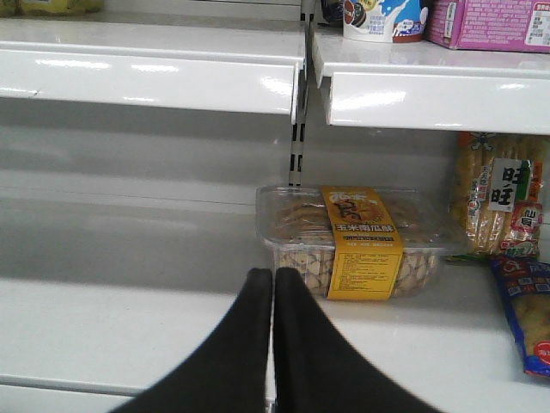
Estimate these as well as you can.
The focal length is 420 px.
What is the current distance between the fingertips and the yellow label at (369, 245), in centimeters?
35.0 cm

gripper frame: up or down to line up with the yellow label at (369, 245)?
down

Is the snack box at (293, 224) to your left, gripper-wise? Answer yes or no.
no

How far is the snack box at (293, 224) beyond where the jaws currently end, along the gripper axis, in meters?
0.349 m

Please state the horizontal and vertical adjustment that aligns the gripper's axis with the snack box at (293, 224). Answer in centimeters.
2.7 cm right and 14.4 cm down

